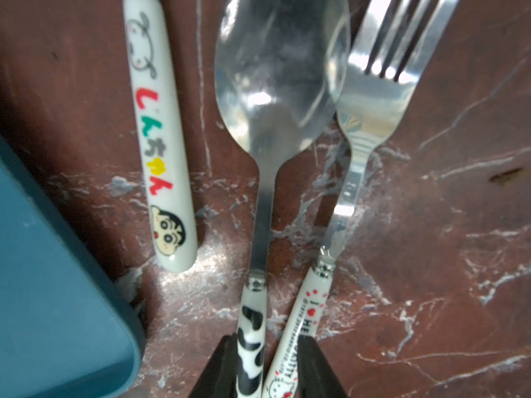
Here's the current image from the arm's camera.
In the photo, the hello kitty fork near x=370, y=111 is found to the right of the gripper.
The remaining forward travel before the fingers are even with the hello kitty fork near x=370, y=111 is 0.8 inches.
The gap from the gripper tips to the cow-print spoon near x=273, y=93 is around 3.4 inches.
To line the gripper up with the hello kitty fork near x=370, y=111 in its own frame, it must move 3.2 inches up.
